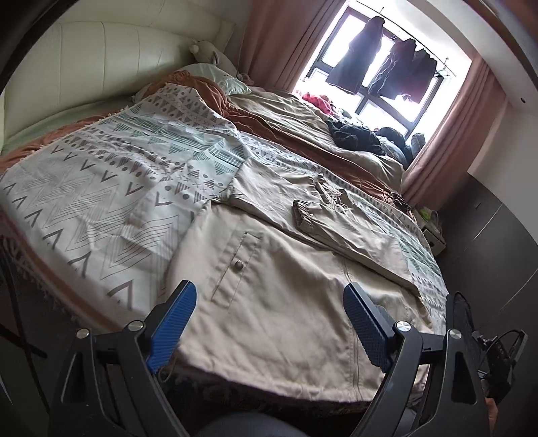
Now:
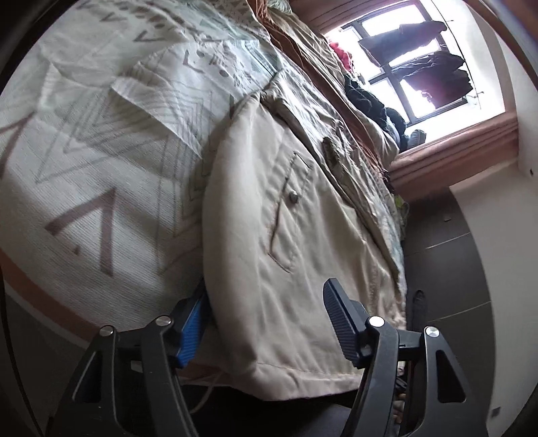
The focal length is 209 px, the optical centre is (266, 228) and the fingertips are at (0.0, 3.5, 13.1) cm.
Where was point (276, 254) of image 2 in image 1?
[216, 300]
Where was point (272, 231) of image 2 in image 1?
[215, 288]
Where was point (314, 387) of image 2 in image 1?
[237, 376]
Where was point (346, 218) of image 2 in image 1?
[306, 265]
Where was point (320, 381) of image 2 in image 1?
[248, 375]
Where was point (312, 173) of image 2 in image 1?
[262, 242]
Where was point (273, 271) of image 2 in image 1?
[212, 309]
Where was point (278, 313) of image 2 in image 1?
[212, 332]
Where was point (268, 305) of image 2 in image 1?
[203, 326]
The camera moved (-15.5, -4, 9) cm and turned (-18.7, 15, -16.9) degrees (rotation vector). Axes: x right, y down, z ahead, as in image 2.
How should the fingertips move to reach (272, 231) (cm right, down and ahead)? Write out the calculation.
Same point in image 1: (215, 288)
Lens distortion: small
Without the rotation = (215, 288) rotated by (18.7, -15, 16.9) degrees = (148, 194)
Disparity in x = 148 - 272 = -124 px
Pixels from centre = 148 - 266 = -118 px
Depth = (focal length × move right - pixels from centre × move ahead) / disparity = (209 × (-15.5) - (-118) × 9) / (-124) = (-3239.5 - (-1062)) / (-124) = -2177.5 / (-124) = 17.6 cm
Right of the camera = (x - centre x) × depth / focal length = (272 - 266) × 17.6 / 209 = 0.5 cm
Down from the camera = (y - centre y) × depth / focal length = (231 - 228) × 17.6 / 209 = 0.3 cm
From the fingertips = (right, down, depth) - fingertips = (0.5, 0.3, 17.6) - (0.0, 3.5, 13.1) = (0.5, -3.2, 4.5) cm
Between the fingers? no
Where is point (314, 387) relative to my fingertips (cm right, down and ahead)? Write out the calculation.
Same point in image 1: (237, 376)
Lens distortion: too large to triangulate
Depth ≈ 11.2 cm
Right of the camera ≈ 3.4 cm
Down from the camera ≈ 11.2 cm
From the fingertips = (right, down, depth) - fingertips = (3.4, 11.2, 11.2) - (0.0, 3.5, 13.1) = (3.4, 7.7, -1.9) cm
Between the fingers? no
